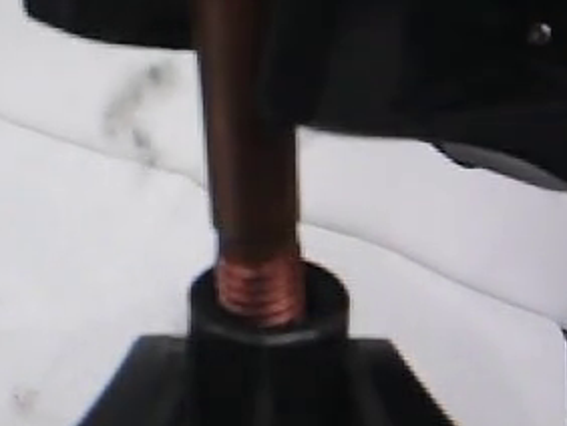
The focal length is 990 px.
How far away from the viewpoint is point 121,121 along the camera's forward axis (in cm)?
78.0

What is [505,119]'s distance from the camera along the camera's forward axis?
12.3 centimetres

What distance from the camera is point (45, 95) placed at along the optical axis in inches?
30.96

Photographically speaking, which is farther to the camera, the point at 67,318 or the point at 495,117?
the point at 67,318

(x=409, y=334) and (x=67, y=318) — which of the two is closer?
(x=67, y=318)

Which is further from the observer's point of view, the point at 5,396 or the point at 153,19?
the point at 5,396

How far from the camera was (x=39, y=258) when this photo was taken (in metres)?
0.640

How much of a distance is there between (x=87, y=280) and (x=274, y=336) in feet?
1.789

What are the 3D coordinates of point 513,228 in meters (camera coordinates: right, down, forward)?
(0.170, 0.010, 0.746)

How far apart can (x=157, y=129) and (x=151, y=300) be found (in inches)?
7.46

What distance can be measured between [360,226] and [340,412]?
669 millimetres

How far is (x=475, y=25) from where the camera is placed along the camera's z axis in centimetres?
11.5

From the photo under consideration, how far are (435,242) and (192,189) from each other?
19.9 centimetres

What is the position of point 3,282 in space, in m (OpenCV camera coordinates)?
(-0.170, 0.042, 0.603)

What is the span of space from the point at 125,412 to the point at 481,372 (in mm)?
595

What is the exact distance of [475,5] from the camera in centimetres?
11.2

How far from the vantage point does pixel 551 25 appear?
0.435ft

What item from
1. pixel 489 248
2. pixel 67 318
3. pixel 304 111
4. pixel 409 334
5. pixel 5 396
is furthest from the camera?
pixel 489 248

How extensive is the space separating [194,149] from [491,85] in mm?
661

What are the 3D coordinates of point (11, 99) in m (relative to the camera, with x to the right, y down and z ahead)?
(-0.222, -0.092, 0.796)

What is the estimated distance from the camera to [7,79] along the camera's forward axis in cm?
78.9

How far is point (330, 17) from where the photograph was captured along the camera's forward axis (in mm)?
87

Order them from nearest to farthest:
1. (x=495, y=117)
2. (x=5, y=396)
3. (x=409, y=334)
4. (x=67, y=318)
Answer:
1. (x=495, y=117)
2. (x=5, y=396)
3. (x=67, y=318)
4. (x=409, y=334)
